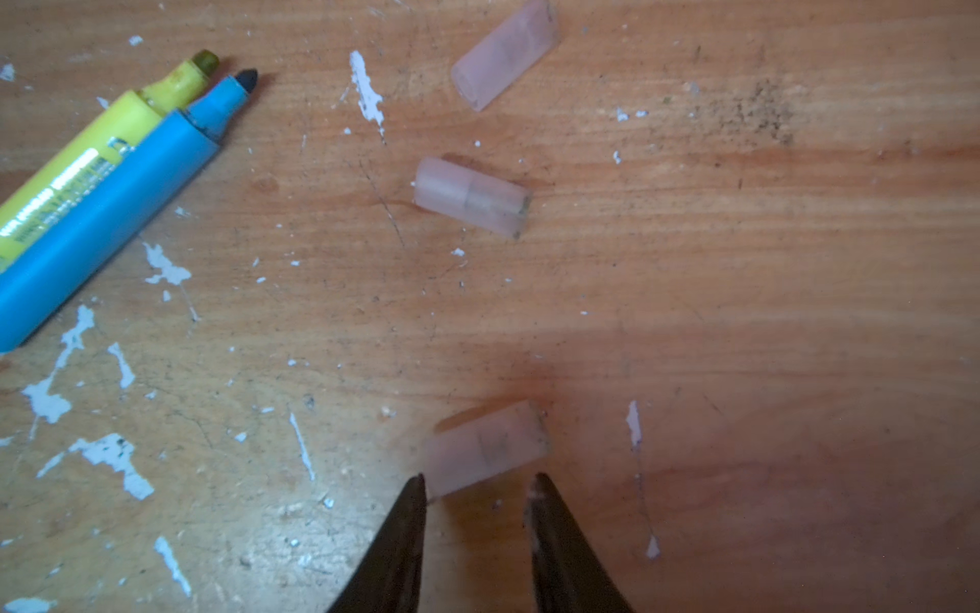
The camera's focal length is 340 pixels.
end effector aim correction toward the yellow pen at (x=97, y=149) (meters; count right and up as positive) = [-0.12, 0.08]
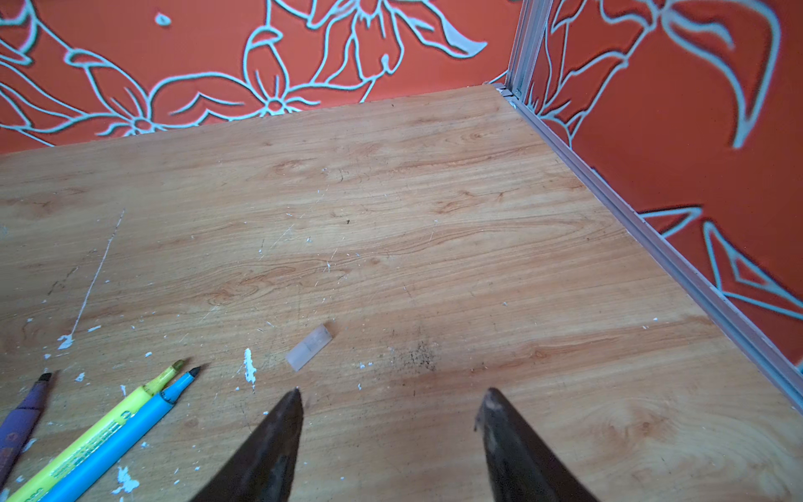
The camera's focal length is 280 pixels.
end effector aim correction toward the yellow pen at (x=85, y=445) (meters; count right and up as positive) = [-0.20, -0.11]
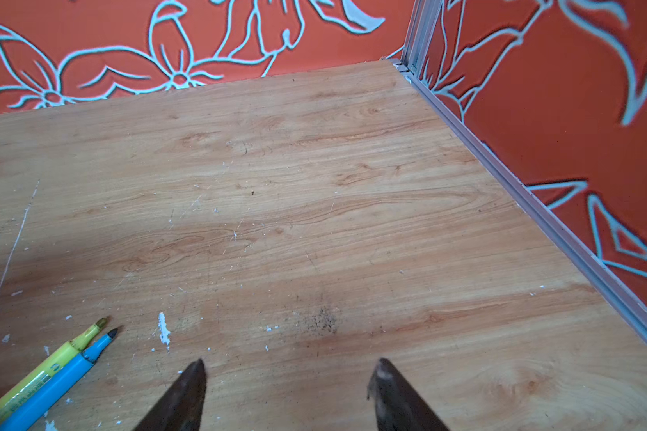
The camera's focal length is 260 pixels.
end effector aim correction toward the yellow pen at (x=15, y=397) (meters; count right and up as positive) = [-0.20, -0.10]
